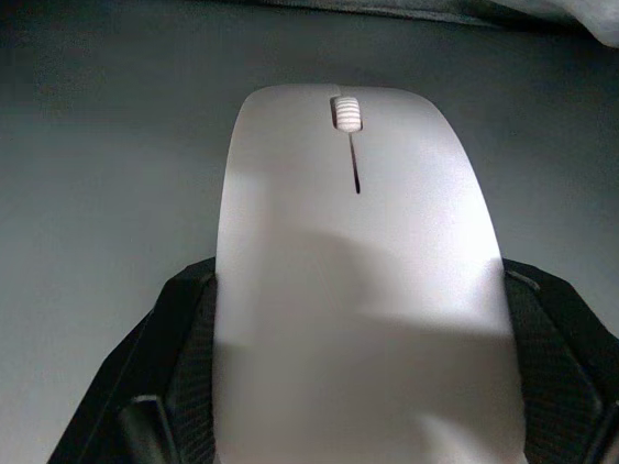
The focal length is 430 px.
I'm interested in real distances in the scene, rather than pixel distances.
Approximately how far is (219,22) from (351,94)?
0.091 m

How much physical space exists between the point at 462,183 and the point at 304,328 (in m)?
0.051

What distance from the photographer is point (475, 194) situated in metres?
0.098

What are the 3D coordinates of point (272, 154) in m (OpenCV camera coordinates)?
(-0.009, -0.018, 0.099)

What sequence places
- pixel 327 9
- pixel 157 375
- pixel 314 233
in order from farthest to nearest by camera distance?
pixel 327 9, pixel 314 233, pixel 157 375

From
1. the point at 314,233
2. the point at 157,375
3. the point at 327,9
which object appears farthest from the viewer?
the point at 327,9

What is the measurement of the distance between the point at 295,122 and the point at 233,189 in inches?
1.03

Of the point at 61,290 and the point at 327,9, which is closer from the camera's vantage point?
the point at 61,290

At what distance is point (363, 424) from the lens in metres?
0.073

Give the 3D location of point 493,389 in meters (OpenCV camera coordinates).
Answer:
(0.033, 0.028, 0.077)

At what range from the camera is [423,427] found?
7.3 cm

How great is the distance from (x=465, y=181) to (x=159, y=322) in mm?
73

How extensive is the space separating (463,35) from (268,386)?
0.536ft

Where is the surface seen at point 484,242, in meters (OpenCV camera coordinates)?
(0.036, 0.002, 0.090)

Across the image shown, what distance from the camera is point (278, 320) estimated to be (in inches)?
3.09

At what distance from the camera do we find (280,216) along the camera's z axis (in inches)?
3.48

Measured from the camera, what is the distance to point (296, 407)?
7.4cm

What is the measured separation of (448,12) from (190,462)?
174 millimetres

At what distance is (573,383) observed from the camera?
0.064 m

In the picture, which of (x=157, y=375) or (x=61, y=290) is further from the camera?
(x=61, y=290)

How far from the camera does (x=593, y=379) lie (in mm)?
61

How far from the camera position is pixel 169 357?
0.212 feet

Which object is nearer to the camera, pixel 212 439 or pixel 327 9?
pixel 212 439
